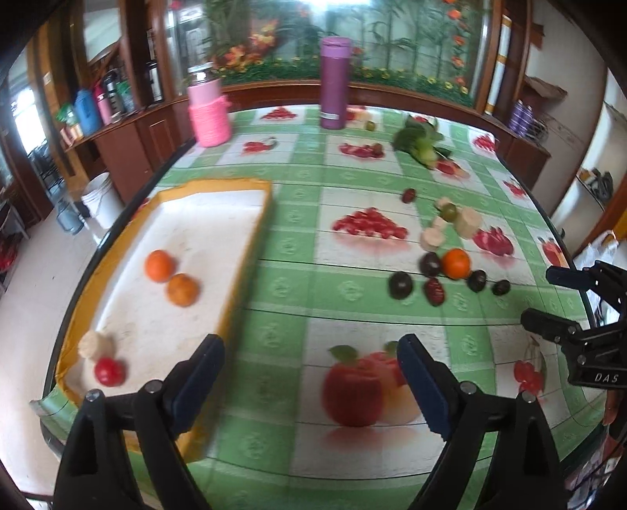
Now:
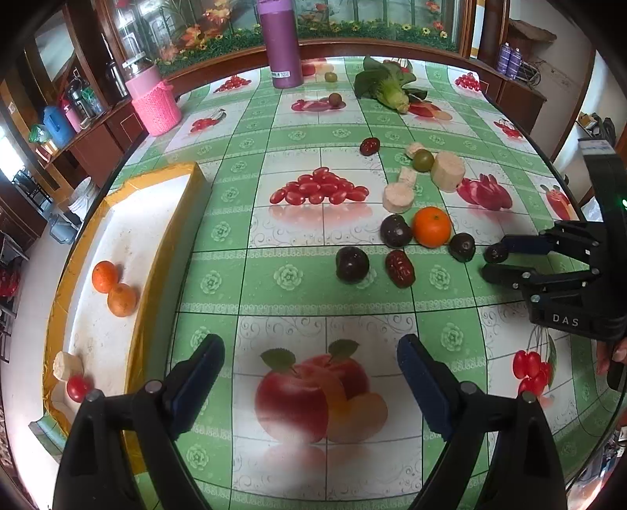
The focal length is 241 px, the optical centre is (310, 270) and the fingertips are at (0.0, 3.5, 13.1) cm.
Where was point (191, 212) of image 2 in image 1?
[263, 225]
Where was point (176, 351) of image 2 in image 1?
[242, 343]
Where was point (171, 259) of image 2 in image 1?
[248, 262]
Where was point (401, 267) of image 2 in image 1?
[436, 291]
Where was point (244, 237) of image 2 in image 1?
[310, 253]
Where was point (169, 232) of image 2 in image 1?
[252, 239]
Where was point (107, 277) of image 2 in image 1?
[163, 267]
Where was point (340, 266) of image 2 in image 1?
[392, 286]
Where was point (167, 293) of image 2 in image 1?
[241, 291]
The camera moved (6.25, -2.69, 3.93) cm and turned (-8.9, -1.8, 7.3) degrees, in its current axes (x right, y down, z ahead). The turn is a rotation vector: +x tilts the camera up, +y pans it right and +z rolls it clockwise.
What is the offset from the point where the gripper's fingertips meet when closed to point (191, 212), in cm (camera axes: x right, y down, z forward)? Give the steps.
In image 1: (263, 225)
Lens distortion: too large to triangulate
Estimated depth ~ 19.8 cm
Right of the camera ~ -10.9 cm
Down from the camera ~ -5.3 cm
Offset = (right, down, depth) - fingertips = (-10.9, -5.3, 19.8) - (0.0, 3.5, 13.1) = (-10.9, -8.8, 6.7) cm
Is that point where the fingertips would close? no
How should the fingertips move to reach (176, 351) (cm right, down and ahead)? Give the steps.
In image 1: (242, 343)
Lens distortion: too large to triangulate
Estimated depth ~ 16.6 cm
Right of the camera ~ -10.9 cm
Down from the camera ~ 6.6 cm
Offset = (right, down, depth) - fingertips = (-10.9, 6.6, 16.6) - (0.0, 3.5, 13.1) = (-10.9, 3.1, 3.5) cm
Is that point where the fingertips would close? no
